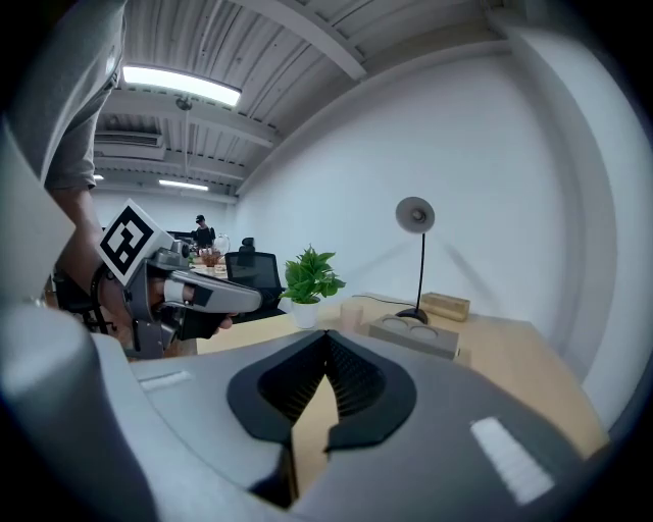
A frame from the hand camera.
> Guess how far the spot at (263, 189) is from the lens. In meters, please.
2.457 m
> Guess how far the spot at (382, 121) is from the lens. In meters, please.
0.912 m
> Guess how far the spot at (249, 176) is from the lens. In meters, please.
2.868 m
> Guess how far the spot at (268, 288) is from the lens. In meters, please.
1.262 m
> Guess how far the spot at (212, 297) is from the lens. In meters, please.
0.133 m
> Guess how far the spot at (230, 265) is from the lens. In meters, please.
1.053 m
